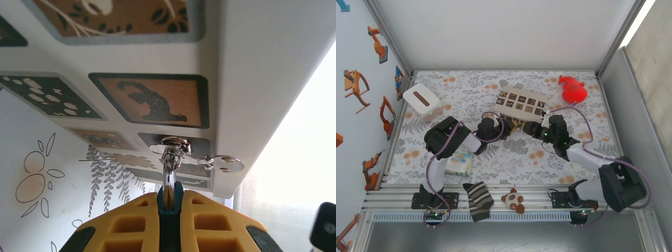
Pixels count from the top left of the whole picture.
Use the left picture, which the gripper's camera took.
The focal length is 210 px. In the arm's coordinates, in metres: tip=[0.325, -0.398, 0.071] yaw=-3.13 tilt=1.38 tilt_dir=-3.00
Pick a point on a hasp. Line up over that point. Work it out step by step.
Hasp: at (176, 143)
Where the gripper would land: (72, 190)
Error right in the image ≈ -0.002 m
Error up in the image ≈ 0.030 m
Image right, in the arm's axes = (cos(yaw), sin(yaw)) = (cos(-3.13), sin(-3.13)) = (-1.000, -0.012)
Image up, in the arm's axes = (-sin(yaw), cos(yaw)) = (0.012, -1.000)
Move = error right × image right + error up × image up = -0.002 × (-1.000, -0.012) + 0.030 × (0.012, -1.000) = (0.002, -0.030) m
New position = tip + move = (0.325, -0.398) + (0.002, -0.030) = (0.327, -0.428) m
Distance to move = √(0.002² + (-0.030)²) = 0.030 m
Lined up before the move (within 0.02 m)? 0.030 ≥ 0.02, so no
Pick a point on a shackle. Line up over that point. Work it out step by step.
Shackle: at (168, 175)
Where the gripper would land: (72, 190)
Error right in the image ≈ -0.007 m (measured parallel to the ground, though from here the point appears right of the landing spot)
Error up in the image ≈ 0.019 m
Image right, in the arm's axes = (cos(yaw), sin(yaw)) = (cos(-3.13), sin(-3.13)) = (-1.000, -0.012)
Image up, in the arm's axes = (-sin(yaw), cos(yaw)) = (0.012, -1.000)
Move = error right × image right + error up × image up = -0.007 × (-1.000, -0.012) + 0.019 × (0.012, -1.000) = (0.007, -0.019) m
New position = tip + move = (0.325, -0.398) + (0.007, -0.019) = (0.332, -0.417) m
Distance to move = √(0.007² + (-0.019)²) = 0.02025 m
Lined up before the move (within 0.02 m)? 0.02025 ≥ 0.02, so no
